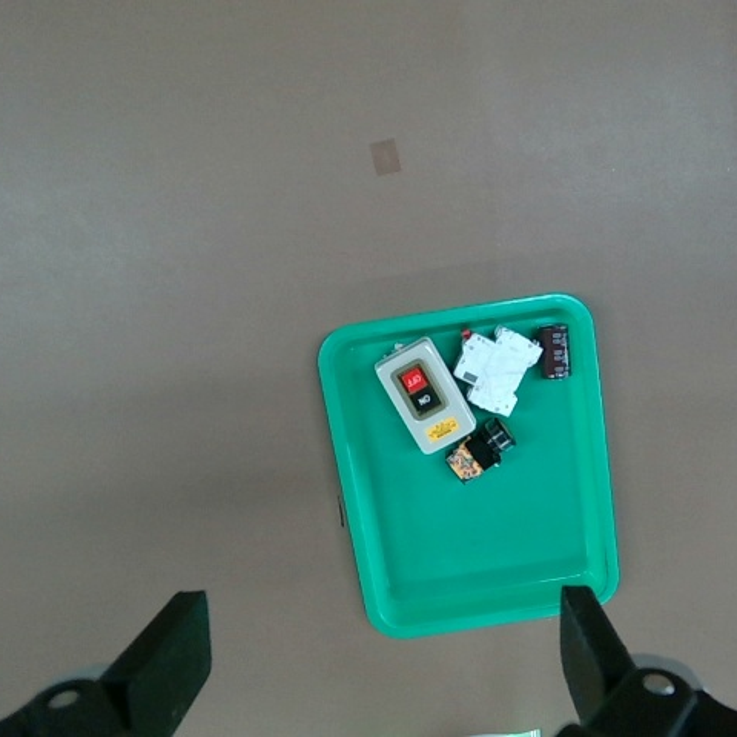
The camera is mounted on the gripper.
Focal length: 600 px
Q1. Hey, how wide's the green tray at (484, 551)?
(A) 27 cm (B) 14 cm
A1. A

